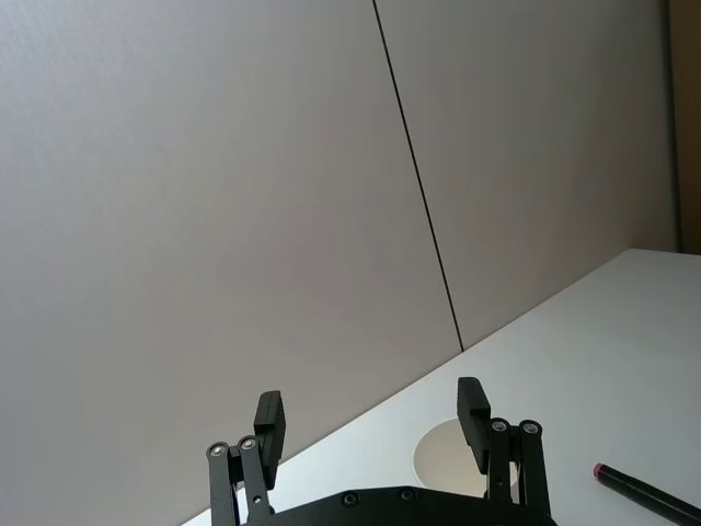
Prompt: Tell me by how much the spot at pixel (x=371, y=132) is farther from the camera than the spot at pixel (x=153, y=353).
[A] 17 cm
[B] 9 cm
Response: B

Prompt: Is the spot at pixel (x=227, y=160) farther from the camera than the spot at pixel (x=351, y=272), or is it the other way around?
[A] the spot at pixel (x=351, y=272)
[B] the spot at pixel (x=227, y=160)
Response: A

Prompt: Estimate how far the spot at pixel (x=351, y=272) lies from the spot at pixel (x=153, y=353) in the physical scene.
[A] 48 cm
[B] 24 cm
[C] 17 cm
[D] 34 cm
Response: B

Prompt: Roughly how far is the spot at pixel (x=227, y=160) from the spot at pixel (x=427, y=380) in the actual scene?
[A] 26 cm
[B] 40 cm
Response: B

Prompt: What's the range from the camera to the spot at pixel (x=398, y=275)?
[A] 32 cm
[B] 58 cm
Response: B

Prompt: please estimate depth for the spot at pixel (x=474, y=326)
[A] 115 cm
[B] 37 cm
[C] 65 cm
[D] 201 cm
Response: C

